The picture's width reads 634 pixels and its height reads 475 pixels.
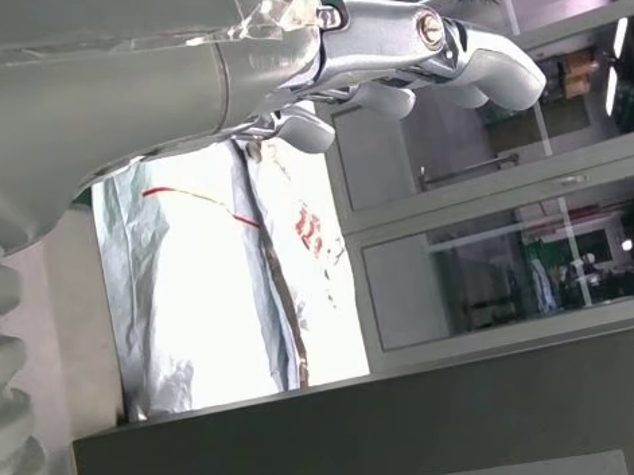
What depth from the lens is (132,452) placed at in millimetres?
344

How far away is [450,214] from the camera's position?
245.7 cm

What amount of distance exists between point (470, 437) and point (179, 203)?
295mm

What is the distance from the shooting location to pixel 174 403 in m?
0.40

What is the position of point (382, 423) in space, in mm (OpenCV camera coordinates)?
(32, 90, 278)

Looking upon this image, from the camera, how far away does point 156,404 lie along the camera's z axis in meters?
0.40

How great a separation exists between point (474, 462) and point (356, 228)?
7.889 feet

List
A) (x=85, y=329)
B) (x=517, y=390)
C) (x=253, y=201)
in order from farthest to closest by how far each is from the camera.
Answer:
(x=253, y=201) → (x=85, y=329) → (x=517, y=390)

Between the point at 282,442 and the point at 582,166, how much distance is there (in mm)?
2208

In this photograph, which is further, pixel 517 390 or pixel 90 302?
pixel 90 302

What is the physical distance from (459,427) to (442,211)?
227.7 cm

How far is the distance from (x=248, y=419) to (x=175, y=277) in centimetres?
16.1

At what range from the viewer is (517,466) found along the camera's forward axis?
0.25 m

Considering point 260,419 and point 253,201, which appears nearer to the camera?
point 260,419

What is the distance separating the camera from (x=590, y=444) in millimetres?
234

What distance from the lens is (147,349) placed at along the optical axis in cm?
42.0

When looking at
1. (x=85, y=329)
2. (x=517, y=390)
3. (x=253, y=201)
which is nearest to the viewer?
(x=517, y=390)

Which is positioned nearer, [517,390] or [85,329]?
[517,390]

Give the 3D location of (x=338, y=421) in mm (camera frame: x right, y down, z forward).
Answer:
(11, 92, 289)

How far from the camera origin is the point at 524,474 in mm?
246

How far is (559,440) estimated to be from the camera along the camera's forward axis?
0.788 ft

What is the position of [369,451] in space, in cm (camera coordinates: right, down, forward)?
(2.6, 10.5, 28.1)

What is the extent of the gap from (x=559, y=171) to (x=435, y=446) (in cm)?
220.7
